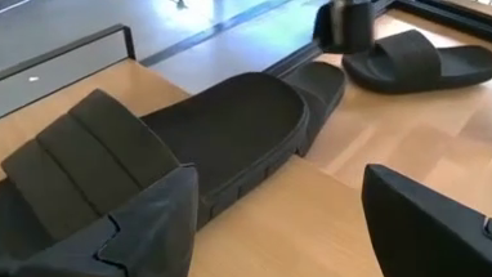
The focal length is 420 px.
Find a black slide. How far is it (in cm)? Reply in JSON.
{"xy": [406, 66], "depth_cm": 58.1}
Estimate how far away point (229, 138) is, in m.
0.271
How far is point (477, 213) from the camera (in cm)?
7.6
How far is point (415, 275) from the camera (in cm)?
7.9
